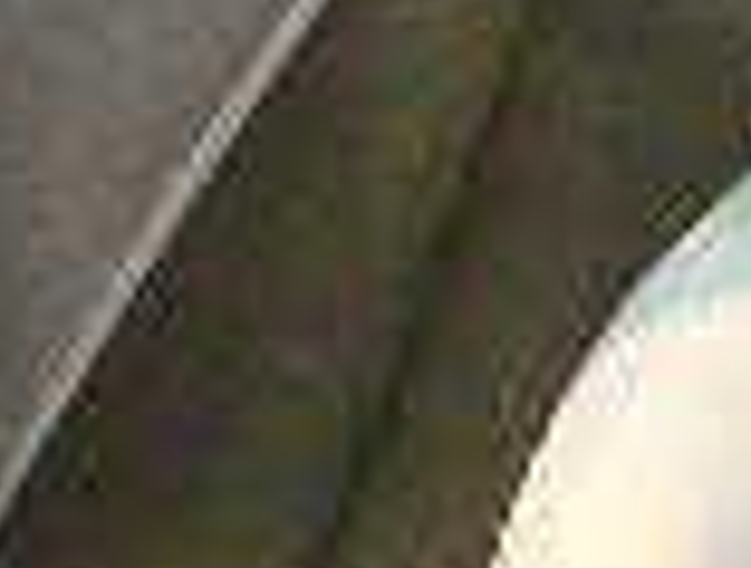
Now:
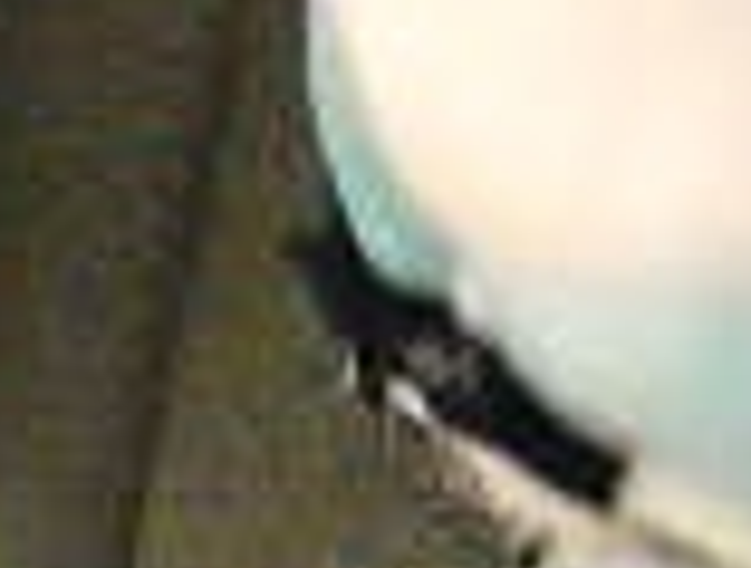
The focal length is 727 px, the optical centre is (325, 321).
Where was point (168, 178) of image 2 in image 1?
[360, 414]
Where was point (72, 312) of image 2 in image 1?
[259, 493]
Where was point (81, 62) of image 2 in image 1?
[292, 305]
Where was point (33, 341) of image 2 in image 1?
[217, 507]
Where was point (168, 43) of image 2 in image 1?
[371, 313]
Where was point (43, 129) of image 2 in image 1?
[250, 347]
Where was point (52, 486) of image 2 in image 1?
out of view
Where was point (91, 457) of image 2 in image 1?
out of view
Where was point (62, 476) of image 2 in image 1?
out of view
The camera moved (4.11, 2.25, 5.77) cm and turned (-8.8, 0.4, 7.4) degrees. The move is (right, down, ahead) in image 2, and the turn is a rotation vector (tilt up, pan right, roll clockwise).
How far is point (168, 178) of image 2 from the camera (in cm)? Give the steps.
Match in image 1: (360, 414)
Lens distortion: small
Without the rotation = (360, 414) rotated by (8.8, -0.4, -7.4) degrees = (359, 297)
Parallax in x = 359 - 168 = 191 px
Pixels from centre = 359 - 325 = 34 px
Depth = (focal length * move right - pixels from centre * move ahead) / parallax = (727 * 4.11 - 34 * 5.77) / 191 = (2987.97 - 196.18) / 191 = 2791.79 / 191 = 14.6 cm
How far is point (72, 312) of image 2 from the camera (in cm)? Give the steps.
Match in image 1: (259, 493)
Lens distortion: small
Without the rotation = (259, 493) rotated by (8.8, -0.4, -7.4) degrees = (271, 386)
Parallax in x = 271 - 72 = 199 px
Pixels from centre = 271 - 325 = -54 px
Depth = (focal length * move right - pixels from centre * move ahead) / parallax = (727 * 4.11 - (-54) * 5.77) / 199 = (2987.97 - (-311.58)) / 199 = 3299.55 / 199 = 16.6 cm
